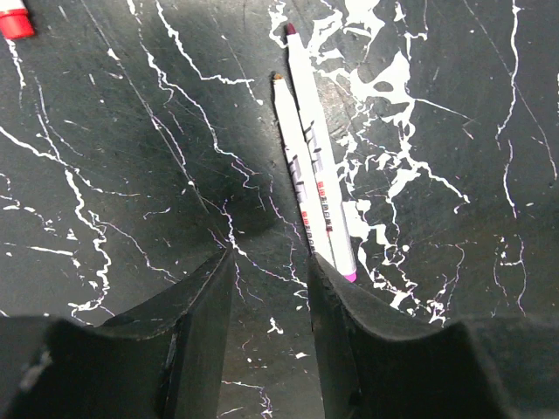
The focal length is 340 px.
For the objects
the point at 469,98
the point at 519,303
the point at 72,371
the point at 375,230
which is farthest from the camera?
the point at 519,303

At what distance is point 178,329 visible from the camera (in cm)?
6.7

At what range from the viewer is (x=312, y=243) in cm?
17.6

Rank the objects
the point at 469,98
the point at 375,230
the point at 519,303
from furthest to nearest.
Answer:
the point at 519,303 → the point at 375,230 → the point at 469,98

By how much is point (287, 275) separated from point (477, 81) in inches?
5.30

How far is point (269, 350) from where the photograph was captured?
21.9 cm

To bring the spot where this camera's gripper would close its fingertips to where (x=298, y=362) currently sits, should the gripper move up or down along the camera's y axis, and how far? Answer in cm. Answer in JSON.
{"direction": "down", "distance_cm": 8.3}

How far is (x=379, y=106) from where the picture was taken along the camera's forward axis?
0.513 feet

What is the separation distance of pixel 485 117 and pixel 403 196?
0.055 meters

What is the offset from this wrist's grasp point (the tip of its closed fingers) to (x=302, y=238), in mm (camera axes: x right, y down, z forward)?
(17, -5, 34)

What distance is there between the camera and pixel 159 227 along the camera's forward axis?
0.164 m

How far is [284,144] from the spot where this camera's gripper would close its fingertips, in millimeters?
50

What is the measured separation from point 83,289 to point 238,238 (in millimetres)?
83

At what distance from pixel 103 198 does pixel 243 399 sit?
170mm

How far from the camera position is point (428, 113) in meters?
0.162

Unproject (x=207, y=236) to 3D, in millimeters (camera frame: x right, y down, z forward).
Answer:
(-33, 12, 171)

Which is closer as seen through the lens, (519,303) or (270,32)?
(270,32)

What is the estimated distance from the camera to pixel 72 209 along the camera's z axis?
15.2 cm

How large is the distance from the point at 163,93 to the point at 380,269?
150 mm

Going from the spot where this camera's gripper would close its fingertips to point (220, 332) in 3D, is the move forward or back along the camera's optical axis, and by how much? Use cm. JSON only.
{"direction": "back", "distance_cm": 3.6}

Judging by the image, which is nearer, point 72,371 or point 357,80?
point 72,371

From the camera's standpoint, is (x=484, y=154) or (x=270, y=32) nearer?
(x=270, y=32)

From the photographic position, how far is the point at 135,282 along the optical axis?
0.578 ft

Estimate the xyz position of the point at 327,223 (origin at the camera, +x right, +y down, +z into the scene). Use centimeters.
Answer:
(2.7, 0.6, 17.2)

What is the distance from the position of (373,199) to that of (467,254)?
8.2cm

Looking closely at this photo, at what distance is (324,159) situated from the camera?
0.153 m

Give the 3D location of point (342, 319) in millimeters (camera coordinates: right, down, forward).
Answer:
(15, 23, 74)
